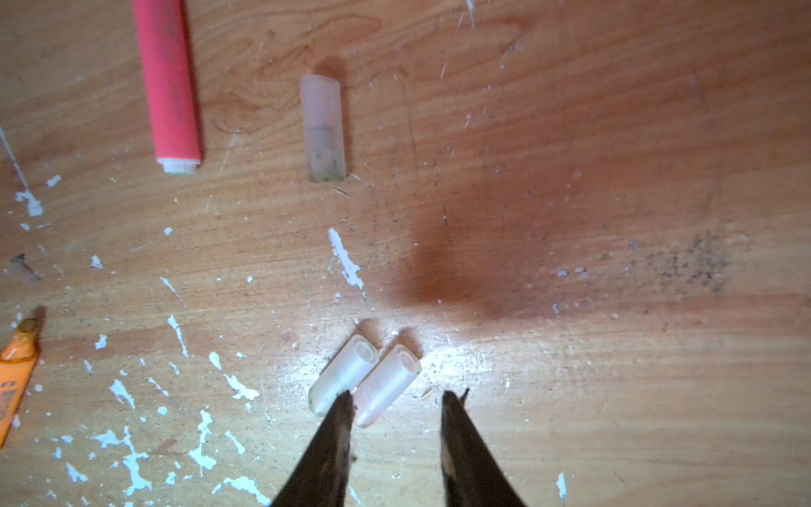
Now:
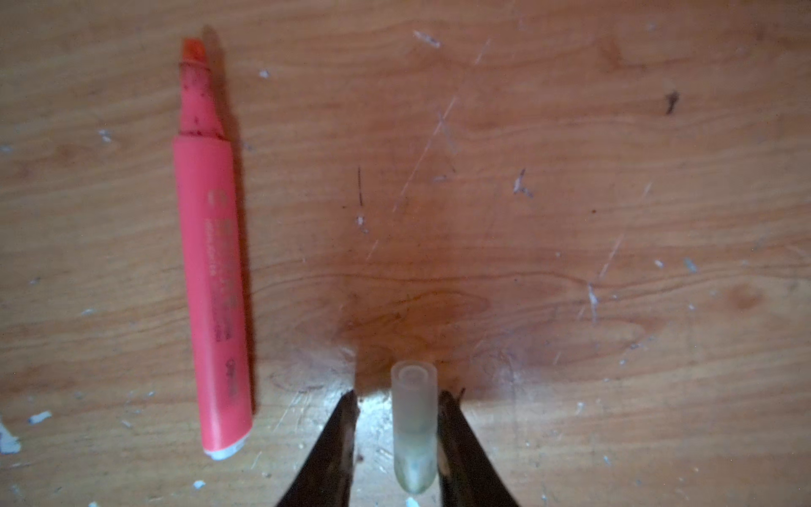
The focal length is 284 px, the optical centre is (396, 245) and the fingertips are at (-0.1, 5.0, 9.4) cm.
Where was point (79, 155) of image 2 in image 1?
out of view
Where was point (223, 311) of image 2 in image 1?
[164, 38]
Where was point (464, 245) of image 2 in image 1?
out of view
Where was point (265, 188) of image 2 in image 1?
out of view
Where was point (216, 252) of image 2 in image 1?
out of view
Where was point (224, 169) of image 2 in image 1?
out of view
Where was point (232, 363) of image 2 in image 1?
[175, 85]
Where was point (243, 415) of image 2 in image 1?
[189, 141]
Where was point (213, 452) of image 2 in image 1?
[163, 160]
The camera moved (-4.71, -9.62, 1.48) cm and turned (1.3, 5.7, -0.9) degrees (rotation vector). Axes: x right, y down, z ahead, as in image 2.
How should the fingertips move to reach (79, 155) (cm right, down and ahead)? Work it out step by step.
In image 1: out of view, so can't triangulate
Estimated depth ≈ 9.6 cm
Right of the camera ≈ -10.7 cm
Down from the camera ≈ -2.8 cm
Offset = (right, down, depth) − fingertips = (-10.7, -2.8, 9.6) − (-0.1, 5.0, 9.4) = (-10.6, -7.8, 0.2) cm
Between the fingers? no
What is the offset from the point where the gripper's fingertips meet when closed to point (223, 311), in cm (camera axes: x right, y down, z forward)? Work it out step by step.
In image 1: (164, 38)
Lens distortion: small
Corrected for the turn = (164, 38) rotated by (-1.3, -5.7, 0.9) degrees = (121, 25)
Parallax in y = 25 − 311 = -286 px
Pixels from centre = 25 − 245 = -220 px
Depth = (focal length × move down − pixels from centre × move ahead) ÷ parallax = (284 × (-9.62) − (-220) × 1.48) ÷ (-286) = (-2732.08 − (-325.6)) ÷ (-286) = -2406.48 ÷ (-286) = 8.4 cm
Right of the camera ≈ -5.1 cm
Down from the camera ≈ 1.8 cm
Offset = (right, down, depth) − fingertips = (-5.1, 1.8, 8.4) − (-0.1, 5.0, 9.4) = (-5.0, -3.2, -1.0) cm
Between the fingers? no
